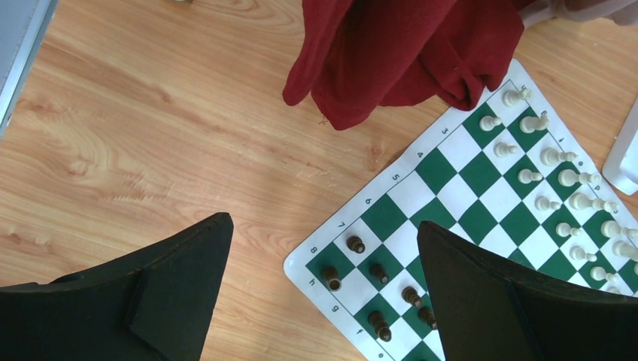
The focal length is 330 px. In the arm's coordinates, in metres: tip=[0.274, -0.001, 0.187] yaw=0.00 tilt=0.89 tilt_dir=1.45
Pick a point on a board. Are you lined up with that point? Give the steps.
Board: at (451, 184)
Spot straight below the gripper: (300, 202)
Offset right in the image ~ 0.159 m
Offset up in the image ~ 0.021 m
Image right, in the arm's axes = (cos(yaw), sin(yaw)) = (cos(0.00), sin(0.00)) = (1.000, 0.000)
Image up, in the arm's axes = (-sin(yaw), cos(yaw)) = (0.000, 1.000)
Move = offset right * image right + offset up * image up = 0.159 * (1.000, 0.000) + 0.021 * (0.000, 1.000) = (0.159, 0.021) m
New position = tip + move = (0.274, -0.001) + (0.159, 0.021) = (0.433, 0.020) m
Length of the move = sqrt(0.159**2 + 0.021**2) = 0.160 m
Lined up (within 0.02 m)? 0.160 >= 0.02, so no
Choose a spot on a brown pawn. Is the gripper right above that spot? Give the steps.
Brown pawn: at (378, 323)
Spot straight below the gripper: (300, 202)
Offset right in the image ~ 0.079 m
Offset up in the image ~ -0.118 m
Image right, in the arm's axes = (cos(yaw), sin(yaw)) = (cos(0.00), sin(0.00)) = (1.000, 0.000)
Image up, in the arm's axes = (-sin(yaw), cos(yaw)) = (0.000, 1.000)
Move = offset right * image right + offset up * image up = 0.079 * (1.000, 0.000) + (-0.118) * (0.000, 1.000) = (0.079, -0.118) m
New position = tip + move = (0.274, -0.001) + (0.079, -0.118) = (0.353, -0.119) m
Length of the move = sqrt(0.079**2 + (-0.118)**2) = 0.142 m
Lined up (within 0.02 m)? 0.142 >= 0.02, so no
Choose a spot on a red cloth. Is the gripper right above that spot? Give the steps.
Red cloth: at (393, 53)
Spot straight below the gripper: (300, 202)
Offset right in the image ~ 0.028 m
Offset up in the image ~ 0.077 m
Image right, in the arm's axes = (cos(yaw), sin(yaw)) = (cos(0.00), sin(0.00)) = (1.000, 0.000)
Image up, in the arm's axes = (-sin(yaw), cos(yaw)) = (0.000, 1.000)
Move = offset right * image right + offset up * image up = 0.028 * (1.000, 0.000) + 0.077 * (0.000, 1.000) = (0.028, 0.077) m
New position = tip + move = (0.274, -0.001) + (0.028, 0.077) = (0.302, 0.076) m
Length of the move = sqrt(0.028**2 + 0.077**2) = 0.082 m
Lined up (within 0.02 m)? 0.082 >= 0.02, so no
